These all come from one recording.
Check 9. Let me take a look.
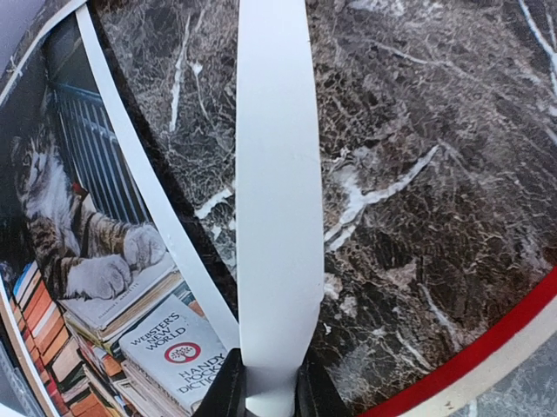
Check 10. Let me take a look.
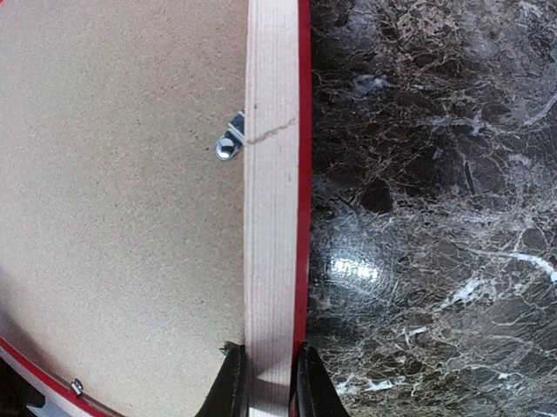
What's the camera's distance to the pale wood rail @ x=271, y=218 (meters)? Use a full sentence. Measured from the camera, the pale wood rail @ x=271, y=218 is 0.079 metres away.
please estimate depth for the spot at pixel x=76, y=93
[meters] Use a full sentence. Measured from the camera, the spot at pixel x=76, y=93 is 0.138 metres away.
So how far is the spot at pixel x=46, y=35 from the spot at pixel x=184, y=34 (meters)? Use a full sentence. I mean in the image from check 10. Measured in 3D, the distance from the spot at pixel x=46, y=35 to the spot at pixel x=184, y=34 is 0.129 metres.
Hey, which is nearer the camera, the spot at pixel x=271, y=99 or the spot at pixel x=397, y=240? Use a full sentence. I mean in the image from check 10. Comparing the spot at pixel x=271, y=99 with the spot at pixel x=397, y=240, the nearer to the camera is the spot at pixel x=271, y=99.
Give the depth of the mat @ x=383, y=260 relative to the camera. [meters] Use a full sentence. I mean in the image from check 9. From where the picture was taken, the mat @ x=383, y=260 is about 0.129 metres away.
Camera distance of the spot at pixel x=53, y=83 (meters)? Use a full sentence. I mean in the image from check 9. Looking through the camera, the spot at pixel x=53, y=83 is about 0.214 metres away.
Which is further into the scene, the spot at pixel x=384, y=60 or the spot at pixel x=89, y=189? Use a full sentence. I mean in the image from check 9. Between the spot at pixel x=89, y=189 and the spot at pixel x=384, y=60, the one that lies farther from the camera is the spot at pixel x=89, y=189.
